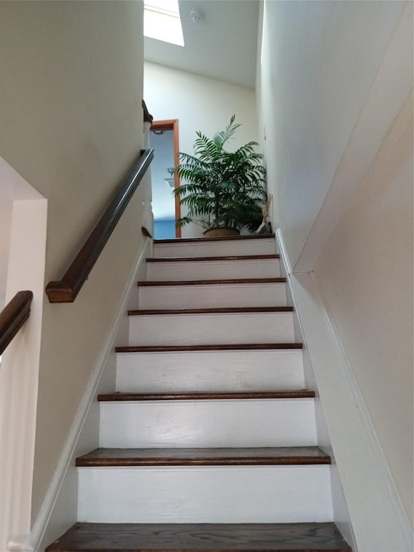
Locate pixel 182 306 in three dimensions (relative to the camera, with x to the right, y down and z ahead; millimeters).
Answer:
(-143, 179, 2229)

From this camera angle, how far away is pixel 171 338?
6.42ft

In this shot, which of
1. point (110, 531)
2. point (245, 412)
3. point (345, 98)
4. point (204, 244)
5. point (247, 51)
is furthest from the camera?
point (247, 51)

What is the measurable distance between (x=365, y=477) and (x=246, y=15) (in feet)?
13.1

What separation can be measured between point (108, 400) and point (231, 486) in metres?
0.58

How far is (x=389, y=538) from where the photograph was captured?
961 millimetres

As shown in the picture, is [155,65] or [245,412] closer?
[245,412]

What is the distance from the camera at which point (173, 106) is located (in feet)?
14.8

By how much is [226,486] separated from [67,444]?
0.55m

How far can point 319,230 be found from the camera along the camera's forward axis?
1463 mm

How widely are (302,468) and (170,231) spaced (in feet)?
21.5

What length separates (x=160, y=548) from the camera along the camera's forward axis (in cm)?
105

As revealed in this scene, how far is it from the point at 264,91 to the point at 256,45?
3.64 feet

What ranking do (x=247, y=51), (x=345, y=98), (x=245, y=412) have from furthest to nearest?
(x=247, y=51) → (x=245, y=412) → (x=345, y=98)

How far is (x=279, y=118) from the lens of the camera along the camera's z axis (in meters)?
2.26

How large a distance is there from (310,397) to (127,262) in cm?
121

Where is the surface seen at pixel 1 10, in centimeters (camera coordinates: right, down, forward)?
(-51, -66, 94)

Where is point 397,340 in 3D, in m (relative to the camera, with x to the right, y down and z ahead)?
(0.49, 0.17, 0.97)

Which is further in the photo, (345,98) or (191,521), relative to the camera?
(191,521)

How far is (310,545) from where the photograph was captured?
1036mm

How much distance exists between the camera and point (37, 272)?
3.71ft

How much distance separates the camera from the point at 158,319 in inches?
78.9

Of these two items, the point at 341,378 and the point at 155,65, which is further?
the point at 155,65
